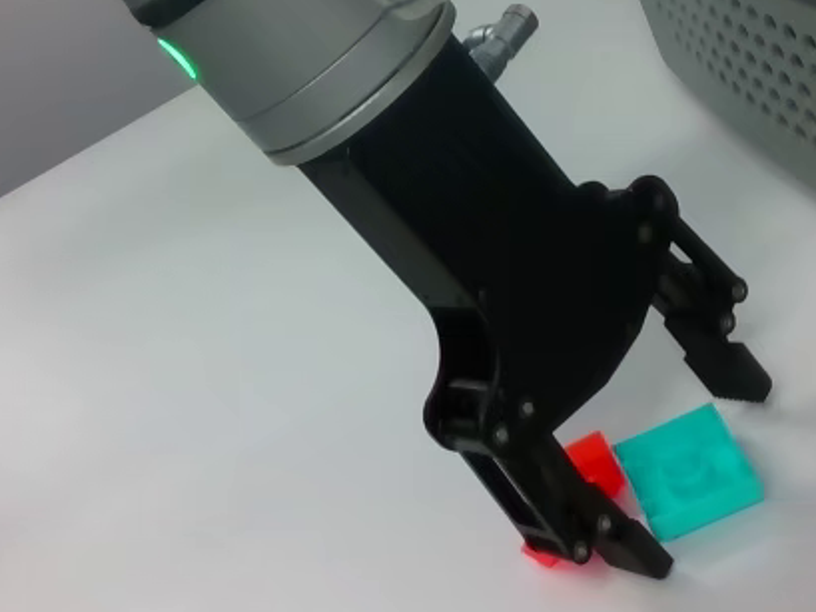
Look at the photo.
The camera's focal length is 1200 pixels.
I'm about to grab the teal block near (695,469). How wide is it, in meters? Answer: Roughly 0.032 m.
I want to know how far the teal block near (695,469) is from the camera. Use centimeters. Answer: Roughly 33.7 cm.
